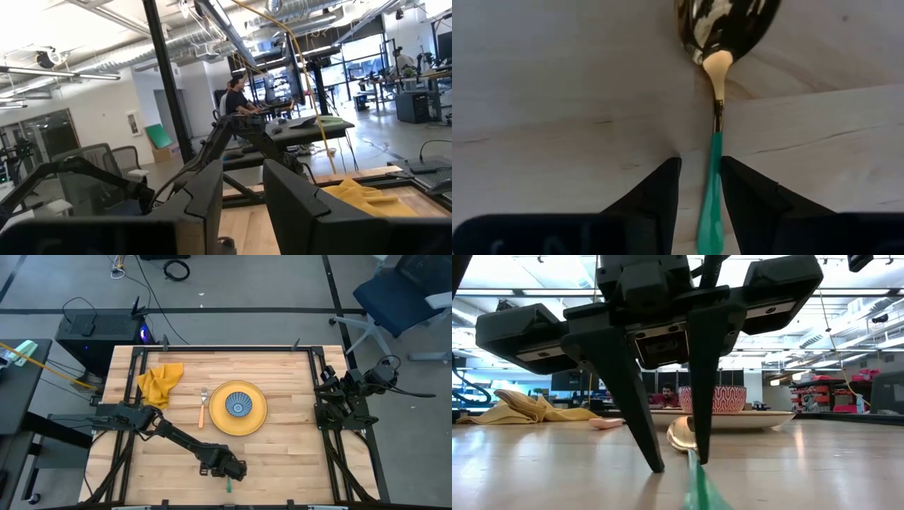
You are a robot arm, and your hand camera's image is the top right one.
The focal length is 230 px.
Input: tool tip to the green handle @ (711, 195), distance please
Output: 1.3 cm in a straight line.
